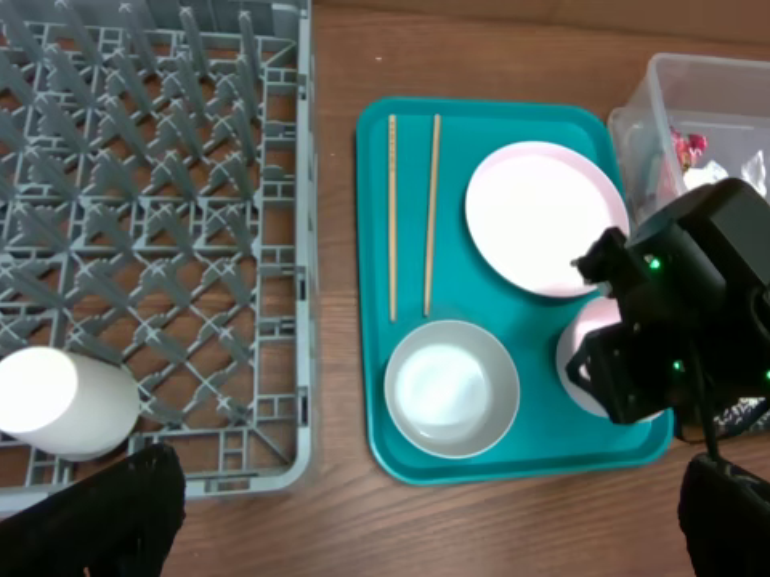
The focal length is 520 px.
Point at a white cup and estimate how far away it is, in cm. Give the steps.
Location: (60, 403)
Endpoints: (42, 450), (76, 355)
Size in pixels = sqrt((76 - 42)^2 + (450 - 355)^2) = 101 px
Real size: about 6.6 cm
Distance = focal length * real size / size in pixels = 520 * 6.6 / 101 = 34.0 cm
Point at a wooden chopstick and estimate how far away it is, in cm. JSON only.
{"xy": [435, 161], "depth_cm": 57.9}
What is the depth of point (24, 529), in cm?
6.2
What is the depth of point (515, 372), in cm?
46.8
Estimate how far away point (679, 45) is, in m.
0.722
